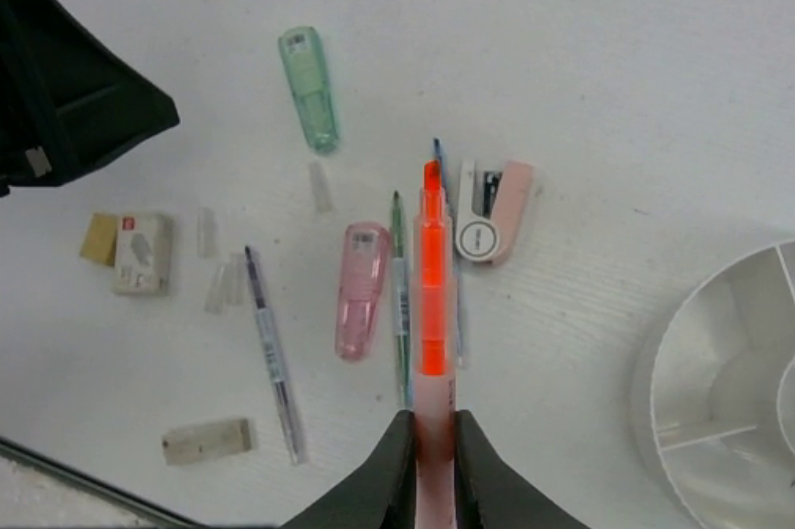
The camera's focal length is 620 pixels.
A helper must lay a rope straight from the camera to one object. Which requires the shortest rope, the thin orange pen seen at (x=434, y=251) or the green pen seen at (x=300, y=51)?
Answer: the thin orange pen
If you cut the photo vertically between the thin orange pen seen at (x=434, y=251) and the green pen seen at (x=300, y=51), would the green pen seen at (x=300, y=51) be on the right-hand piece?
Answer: no
